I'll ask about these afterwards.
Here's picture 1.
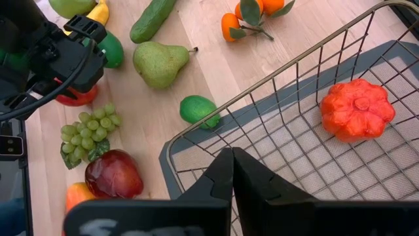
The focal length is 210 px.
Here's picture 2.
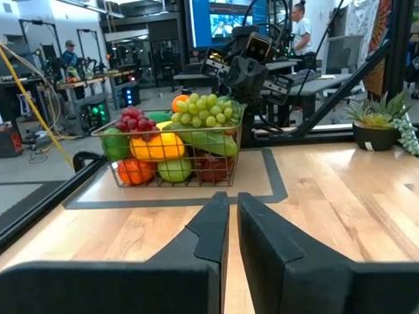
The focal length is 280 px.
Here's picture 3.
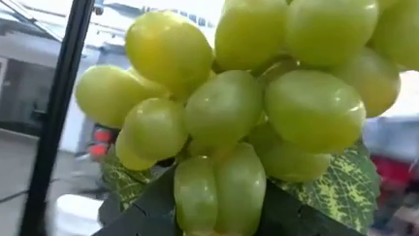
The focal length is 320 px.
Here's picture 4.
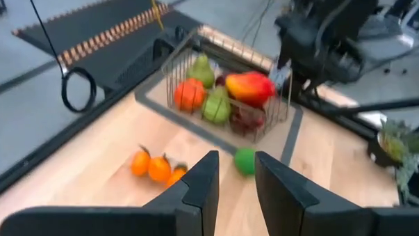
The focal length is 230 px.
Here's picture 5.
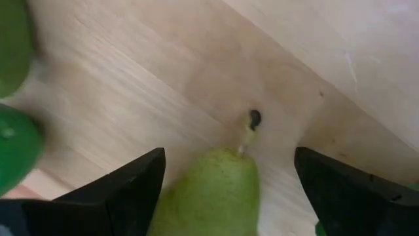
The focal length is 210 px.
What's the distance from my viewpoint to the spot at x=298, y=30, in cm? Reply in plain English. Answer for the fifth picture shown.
I'd say 8 cm.
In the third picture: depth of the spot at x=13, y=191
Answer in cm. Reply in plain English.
Maybe 356 cm.
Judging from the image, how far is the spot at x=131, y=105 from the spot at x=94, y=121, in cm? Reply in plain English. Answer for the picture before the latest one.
My estimate is 9 cm.
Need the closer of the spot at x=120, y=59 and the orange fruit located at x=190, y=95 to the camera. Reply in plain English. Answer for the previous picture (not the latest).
The orange fruit located at x=190, y=95 is nearer.
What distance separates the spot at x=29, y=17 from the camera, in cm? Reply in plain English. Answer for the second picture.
Close to 449 cm.
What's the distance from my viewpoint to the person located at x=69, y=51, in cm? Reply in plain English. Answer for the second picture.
Its depth is about 460 cm.
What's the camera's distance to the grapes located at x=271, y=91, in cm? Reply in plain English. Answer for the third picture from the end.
Maybe 8 cm.
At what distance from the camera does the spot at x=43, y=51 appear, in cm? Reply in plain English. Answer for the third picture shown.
It's 461 cm away.
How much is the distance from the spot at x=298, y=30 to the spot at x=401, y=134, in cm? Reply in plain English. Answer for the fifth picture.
About 6 cm.
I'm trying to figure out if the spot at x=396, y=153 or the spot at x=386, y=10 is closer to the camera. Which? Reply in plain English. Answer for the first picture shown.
The closer one is the spot at x=396, y=153.
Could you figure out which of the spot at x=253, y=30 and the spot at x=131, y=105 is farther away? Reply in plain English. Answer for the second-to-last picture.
It's the spot at x=253, y=30.
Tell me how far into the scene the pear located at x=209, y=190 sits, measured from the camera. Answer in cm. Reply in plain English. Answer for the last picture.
Somewhere near 9 cm.
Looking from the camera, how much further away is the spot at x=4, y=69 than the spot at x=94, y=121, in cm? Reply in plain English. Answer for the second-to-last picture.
By about 111 cm.
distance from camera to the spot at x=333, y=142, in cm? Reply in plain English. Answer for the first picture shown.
Close to 30 cm.
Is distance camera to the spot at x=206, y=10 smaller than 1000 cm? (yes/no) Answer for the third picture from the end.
yes
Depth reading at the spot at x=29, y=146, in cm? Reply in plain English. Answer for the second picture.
Close to 410 cm.
